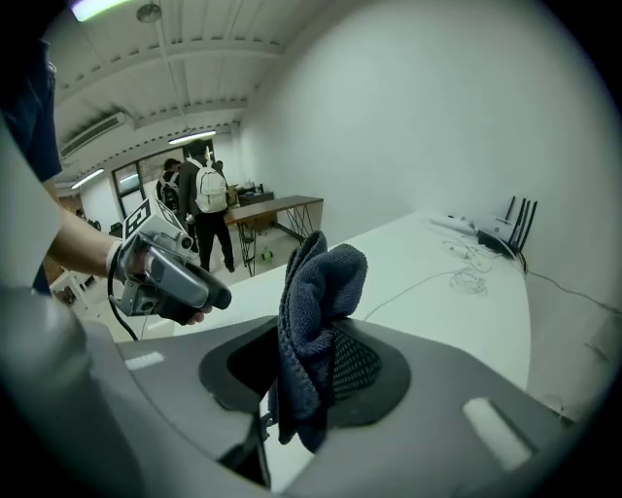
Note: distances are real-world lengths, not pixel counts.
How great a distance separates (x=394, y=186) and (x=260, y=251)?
185.9 cm

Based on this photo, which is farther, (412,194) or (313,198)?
(313,198)

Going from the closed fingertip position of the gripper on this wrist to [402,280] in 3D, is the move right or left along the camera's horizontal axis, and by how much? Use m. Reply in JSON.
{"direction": "right", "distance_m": 0.241}

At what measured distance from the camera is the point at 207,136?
9.717 feet

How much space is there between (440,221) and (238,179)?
14.939 feet

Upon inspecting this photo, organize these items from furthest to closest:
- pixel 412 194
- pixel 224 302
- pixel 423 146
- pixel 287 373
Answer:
1. pixel 412 194
2. pixel 423 146
3. pixel 224 302
4. pixel 287 373

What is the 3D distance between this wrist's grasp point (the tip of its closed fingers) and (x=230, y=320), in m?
0.26

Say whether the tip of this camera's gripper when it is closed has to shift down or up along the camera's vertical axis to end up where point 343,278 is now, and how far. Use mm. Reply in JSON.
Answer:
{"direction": "up", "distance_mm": 29}

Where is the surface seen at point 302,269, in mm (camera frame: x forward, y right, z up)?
(100, -5, -18)

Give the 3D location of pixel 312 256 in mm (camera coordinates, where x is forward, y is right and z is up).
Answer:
(108, 2, -9)

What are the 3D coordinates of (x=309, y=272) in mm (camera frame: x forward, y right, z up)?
(97, 0, -19)

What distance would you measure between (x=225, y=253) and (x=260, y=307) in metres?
1.64

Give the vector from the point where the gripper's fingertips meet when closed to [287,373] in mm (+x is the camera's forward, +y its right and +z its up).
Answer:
(-30, -8, -32)

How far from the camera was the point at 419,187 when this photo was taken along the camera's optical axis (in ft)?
2.48

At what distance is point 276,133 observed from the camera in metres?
1.82

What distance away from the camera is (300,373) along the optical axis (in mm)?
75

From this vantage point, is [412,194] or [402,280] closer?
[402,280]

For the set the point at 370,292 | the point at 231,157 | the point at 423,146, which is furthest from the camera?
the point at 231,157

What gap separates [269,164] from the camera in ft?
7.40

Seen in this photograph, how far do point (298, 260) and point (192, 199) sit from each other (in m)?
1.61

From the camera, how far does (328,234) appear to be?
5.354ft

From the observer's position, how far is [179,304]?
0.14 metres

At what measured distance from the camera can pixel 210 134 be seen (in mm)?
2957

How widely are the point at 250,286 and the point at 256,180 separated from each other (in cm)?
317.2

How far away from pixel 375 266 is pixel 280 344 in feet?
1.23

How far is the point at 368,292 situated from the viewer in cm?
31.6

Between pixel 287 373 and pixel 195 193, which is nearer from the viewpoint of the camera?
pixel 287 373
